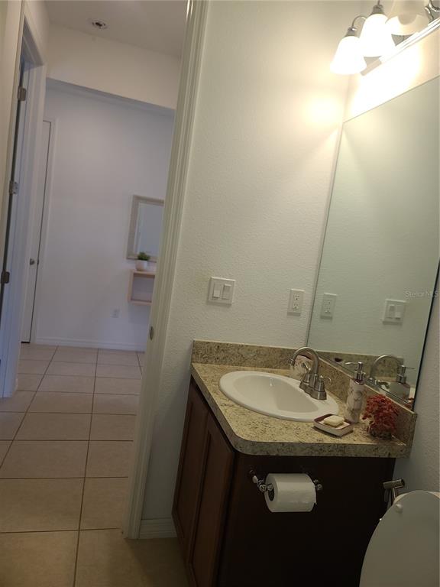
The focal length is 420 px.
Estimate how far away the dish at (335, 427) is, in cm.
136.3
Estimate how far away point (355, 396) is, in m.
1.43
